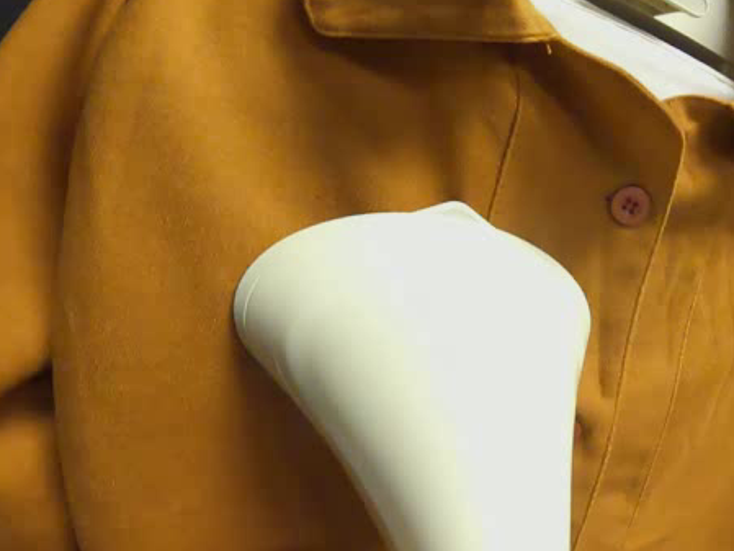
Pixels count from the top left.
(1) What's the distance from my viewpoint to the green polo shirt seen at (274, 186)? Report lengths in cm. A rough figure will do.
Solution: Green polo shirt not found.
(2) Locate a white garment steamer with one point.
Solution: (442, 398)
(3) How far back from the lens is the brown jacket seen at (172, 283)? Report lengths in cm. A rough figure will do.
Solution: 15
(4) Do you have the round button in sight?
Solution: Yes.
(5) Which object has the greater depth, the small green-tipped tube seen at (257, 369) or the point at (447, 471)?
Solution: Not in view.
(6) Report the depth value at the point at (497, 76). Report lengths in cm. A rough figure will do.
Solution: 15
